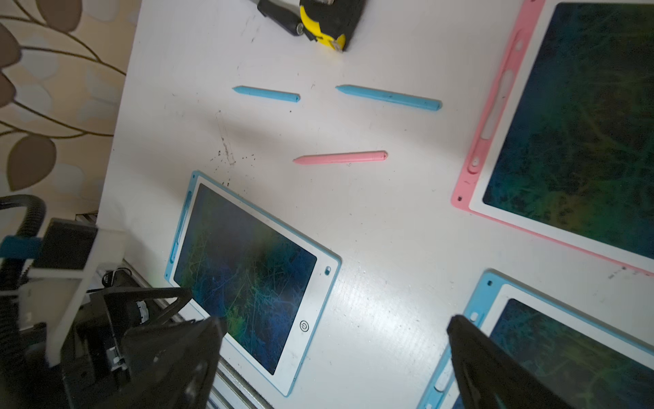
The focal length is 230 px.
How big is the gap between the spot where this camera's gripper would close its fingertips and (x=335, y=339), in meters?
0.205

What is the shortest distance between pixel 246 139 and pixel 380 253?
0.237 m

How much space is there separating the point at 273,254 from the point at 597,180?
32.7cm

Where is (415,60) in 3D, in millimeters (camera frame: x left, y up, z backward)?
(-91, 140, -242)

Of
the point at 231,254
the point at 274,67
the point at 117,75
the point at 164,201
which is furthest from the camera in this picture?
the point at 117,75

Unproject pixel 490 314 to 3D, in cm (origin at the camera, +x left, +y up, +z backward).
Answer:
(-14.8, -9.6, -20.9)

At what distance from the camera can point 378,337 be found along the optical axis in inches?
9.91

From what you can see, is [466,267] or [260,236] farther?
[260,236]

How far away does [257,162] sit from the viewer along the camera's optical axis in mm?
323

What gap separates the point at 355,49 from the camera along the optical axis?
26.9 cm

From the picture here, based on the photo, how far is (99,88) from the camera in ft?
1.579

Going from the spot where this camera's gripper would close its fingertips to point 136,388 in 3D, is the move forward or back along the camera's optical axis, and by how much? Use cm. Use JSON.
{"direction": "back", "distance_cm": 3.3}

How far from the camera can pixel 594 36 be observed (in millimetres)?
185

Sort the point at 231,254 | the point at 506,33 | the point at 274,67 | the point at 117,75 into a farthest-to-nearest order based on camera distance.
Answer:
the point at 117,75
the point at 231,254
the point at 274,67
the point at 506,33

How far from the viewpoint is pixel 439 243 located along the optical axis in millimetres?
230

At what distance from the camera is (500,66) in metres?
0.211

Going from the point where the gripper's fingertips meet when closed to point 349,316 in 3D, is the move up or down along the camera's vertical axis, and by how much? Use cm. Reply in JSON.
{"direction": "down", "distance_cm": 7.3}

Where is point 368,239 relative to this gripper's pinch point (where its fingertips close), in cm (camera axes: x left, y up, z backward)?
(-4.3, 1.1, -16.3)

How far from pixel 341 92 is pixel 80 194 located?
0.653 metres

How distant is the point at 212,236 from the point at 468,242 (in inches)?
13.61

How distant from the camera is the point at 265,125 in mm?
318

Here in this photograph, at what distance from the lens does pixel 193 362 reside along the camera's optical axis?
0.258 feet

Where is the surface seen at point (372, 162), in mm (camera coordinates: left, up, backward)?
(-48, 42, -259)

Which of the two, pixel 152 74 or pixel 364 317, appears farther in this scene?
pixel 152 74

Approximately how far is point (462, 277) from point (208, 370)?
8.71 inches

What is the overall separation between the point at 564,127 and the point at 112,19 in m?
0.742

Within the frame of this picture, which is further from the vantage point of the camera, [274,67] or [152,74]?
[152,74]
